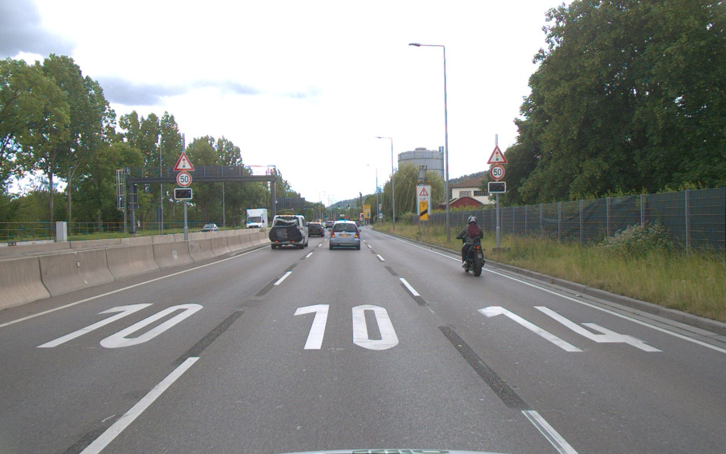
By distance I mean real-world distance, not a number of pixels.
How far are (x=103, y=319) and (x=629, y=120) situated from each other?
2859 centimetres

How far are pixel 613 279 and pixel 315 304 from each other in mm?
6733

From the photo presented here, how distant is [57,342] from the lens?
7.70 metres

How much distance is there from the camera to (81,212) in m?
75.8

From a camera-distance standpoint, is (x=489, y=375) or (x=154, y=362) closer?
(x=489, y=375)

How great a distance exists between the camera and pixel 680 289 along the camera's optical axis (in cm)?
1117

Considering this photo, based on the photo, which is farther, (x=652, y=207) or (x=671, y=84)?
(x=671, y=84)

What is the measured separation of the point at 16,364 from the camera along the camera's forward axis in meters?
6.56

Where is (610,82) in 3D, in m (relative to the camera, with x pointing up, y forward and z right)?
(7.03, 31.98, 12.66)

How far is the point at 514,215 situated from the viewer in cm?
3368

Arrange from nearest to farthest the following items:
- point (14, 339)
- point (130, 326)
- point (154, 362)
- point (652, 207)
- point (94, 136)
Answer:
point (154, 362), point (14, 339), point (130, 326), point (652, 207), point (94, 136)

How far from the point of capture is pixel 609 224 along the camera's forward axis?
2123 centimetres

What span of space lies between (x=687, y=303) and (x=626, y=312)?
95 cm

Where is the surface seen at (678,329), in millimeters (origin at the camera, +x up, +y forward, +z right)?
(-1476, 8891, 4504)

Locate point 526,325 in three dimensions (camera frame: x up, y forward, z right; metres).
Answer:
(-1.45, 9.12, 2.35)

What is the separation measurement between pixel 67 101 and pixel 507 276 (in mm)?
52155

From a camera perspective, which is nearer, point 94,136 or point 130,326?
point 130,326

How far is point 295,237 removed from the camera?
32.8 metres

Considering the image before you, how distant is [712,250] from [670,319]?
468 centimetres

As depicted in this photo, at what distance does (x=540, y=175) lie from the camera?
3391 cm

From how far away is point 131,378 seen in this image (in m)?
5.96

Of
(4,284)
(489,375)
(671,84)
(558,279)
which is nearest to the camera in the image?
(489,375)

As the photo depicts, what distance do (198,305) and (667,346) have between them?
7700mm
